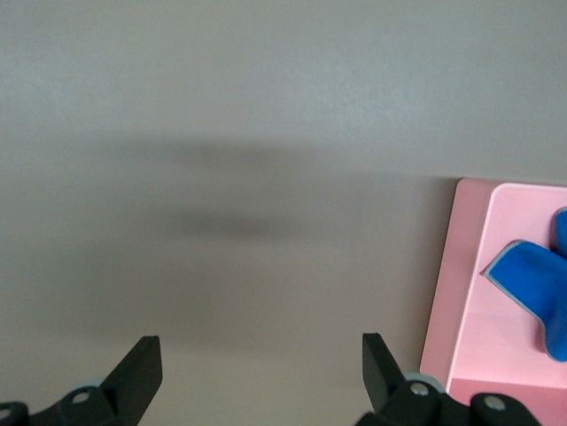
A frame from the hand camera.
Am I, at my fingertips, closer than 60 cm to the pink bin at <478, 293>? Yes.
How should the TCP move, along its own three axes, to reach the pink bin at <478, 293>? Right 28.5 cm, then down 8.7 cm, then forward 30.3 cm.
